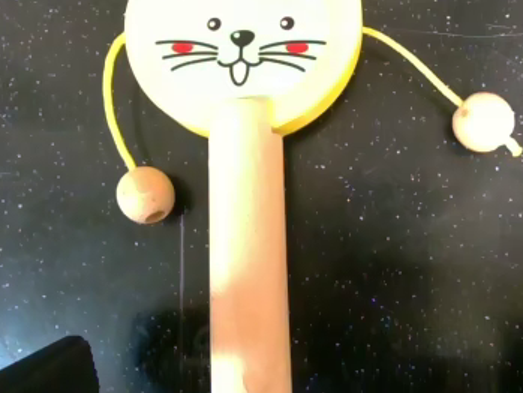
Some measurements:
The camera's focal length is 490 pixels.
Query: I need to line up with the rattle drum. How far sideways? Tell me briefly.
Result: About 1.4 centimetres left, I think.
Query: For alignment with the cat-face disc, how should the TCP move across and up or down in its own frame? Tell me briefly.
Result: Approximately 1.6 centimetres left and 5.9 centimetres up.
Query: Estimate the sideways and vertical offset of the handle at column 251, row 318 from the gripper's line of sight. Tell me briefly.
Result: About 1.4 centimetres left and 1.5 centimetres up.
Query: Gripper frame: the rattle drum's up/down offset from the tool axis? Tell me briefly.
Result: Target offset 2.9 centimetres up.
Query: How far does the arm still need to advance before the fingertips are even with the cat-face disc? Tell me briefly.
Result: The cat-face disc: 1.8 centimetres.
